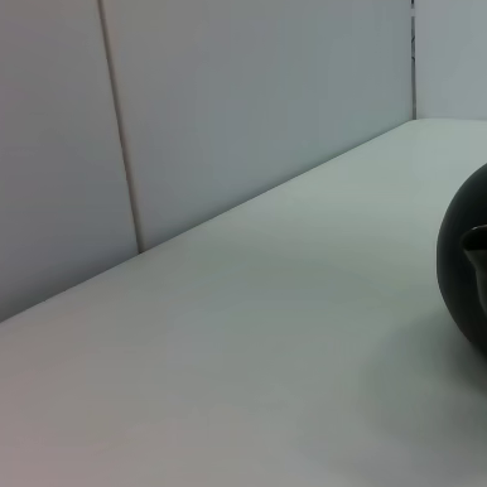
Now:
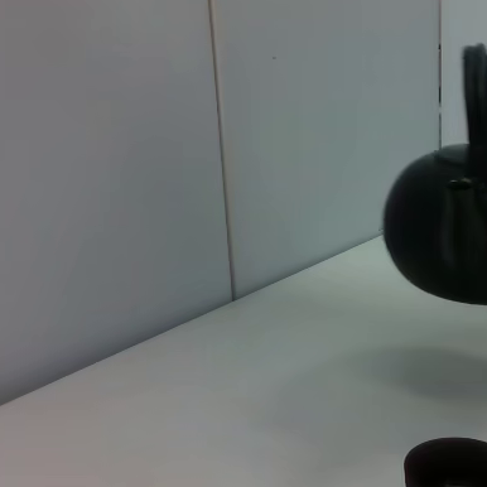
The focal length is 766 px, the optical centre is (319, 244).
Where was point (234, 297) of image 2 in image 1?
[140, 247]
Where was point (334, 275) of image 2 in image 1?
[280, 215]
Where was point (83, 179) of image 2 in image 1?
out of view
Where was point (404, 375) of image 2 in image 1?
[379, 379]
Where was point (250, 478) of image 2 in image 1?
out of view
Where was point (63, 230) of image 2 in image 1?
out of view
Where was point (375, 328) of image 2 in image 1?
[334, 297]
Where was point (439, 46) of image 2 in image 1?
out of view
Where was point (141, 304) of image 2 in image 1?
out of view
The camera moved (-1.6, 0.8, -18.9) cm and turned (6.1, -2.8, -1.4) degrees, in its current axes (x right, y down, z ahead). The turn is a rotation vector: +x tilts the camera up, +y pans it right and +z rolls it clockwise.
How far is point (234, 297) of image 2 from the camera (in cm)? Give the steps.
Match in image 1: (140, 247)
Lens distortion: small
With the camera's turn undone = (140, 247) rotated by (-6.1, 2.8, 1.4) degrees = (177, 325)
Shift in x = 177 - 234 = -57 px
Pixels from centre = 177 - 319 = -142 px
Depth = (focal length × move right - pixels from centre × move ahead) / shift = (766 × (-1.6) - (-142) × (-18.9)) / (-57) = (-1225.6 - 2683.8) / (-57) = -3909.4 / (-57) = 68.6 cm
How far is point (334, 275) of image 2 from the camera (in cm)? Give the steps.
Match in image 1: (280, 215)
Lens distortion: small
With the camera's turn undone = (280, 215) rotated by (-6.1, 2.8, 1.4) degrees = (317, 296)
Shift in y = 296 - 275 = 21 px
Pixels from centre = 296 - 244 = 52 px
Depth = (focal length × move down - pixels from centre × move ahead) / shift = (766 × 0.8 - 52 × (-18.9)) / 21 = (612.8 - (-982.8)) / 21 = 1595.6 / 21 = 76.0 cm
